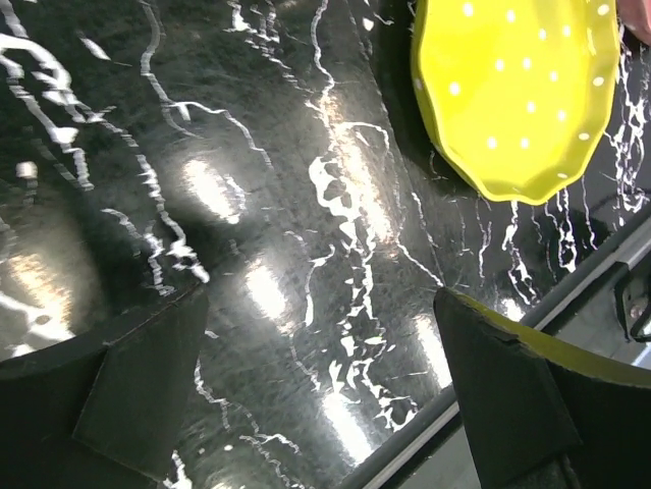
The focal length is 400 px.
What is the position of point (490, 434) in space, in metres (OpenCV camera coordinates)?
(0.042, 0.049, 0.101)

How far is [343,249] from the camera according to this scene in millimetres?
244

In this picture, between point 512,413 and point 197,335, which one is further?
point 197,335

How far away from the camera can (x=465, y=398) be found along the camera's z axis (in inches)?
4.68

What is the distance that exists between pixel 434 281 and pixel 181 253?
0.567 feet

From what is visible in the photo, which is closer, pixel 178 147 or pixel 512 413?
pixel 512 413

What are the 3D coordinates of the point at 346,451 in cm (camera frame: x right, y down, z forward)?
(1.5, 14.2, 26.9)

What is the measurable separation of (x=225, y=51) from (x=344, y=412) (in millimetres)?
227

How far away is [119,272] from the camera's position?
189 mm

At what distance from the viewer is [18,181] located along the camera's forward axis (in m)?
0.166

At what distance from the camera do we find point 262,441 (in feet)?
0.780

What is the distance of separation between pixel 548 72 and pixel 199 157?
0.853 feet

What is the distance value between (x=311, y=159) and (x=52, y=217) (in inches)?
5.06

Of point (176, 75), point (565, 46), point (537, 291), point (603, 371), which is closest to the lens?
point (603, 371)

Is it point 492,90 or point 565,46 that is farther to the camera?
point 565,46

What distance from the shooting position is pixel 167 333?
4.37 inches

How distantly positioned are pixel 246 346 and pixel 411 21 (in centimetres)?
21.8

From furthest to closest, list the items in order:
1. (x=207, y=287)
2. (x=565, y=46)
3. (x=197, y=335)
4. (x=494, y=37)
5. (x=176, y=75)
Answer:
(x=565, y=46) → (x=494, y=37) → (x=207, y=287) → (x=176, y=75) → (x=197, y=335)

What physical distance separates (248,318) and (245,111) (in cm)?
11.1

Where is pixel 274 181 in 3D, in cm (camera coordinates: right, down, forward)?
(-2.8, -3.4, 21.8)

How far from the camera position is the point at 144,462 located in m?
0.098

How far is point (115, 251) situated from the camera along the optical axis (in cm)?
18.7

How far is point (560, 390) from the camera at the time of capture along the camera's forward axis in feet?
0.234
